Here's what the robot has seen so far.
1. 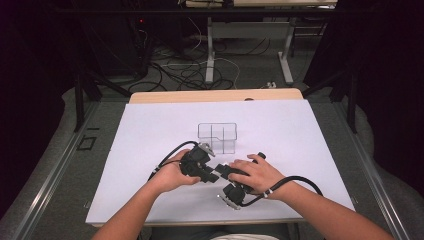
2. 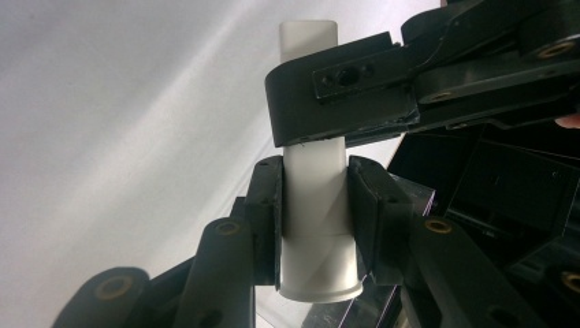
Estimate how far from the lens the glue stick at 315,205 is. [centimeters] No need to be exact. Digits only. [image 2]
9
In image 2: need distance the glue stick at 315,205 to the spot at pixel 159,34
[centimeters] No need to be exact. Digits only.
9
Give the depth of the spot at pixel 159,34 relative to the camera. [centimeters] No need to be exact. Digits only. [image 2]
12
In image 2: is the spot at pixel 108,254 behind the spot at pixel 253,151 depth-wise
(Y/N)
N
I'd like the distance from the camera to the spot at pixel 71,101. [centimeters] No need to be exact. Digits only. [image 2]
10
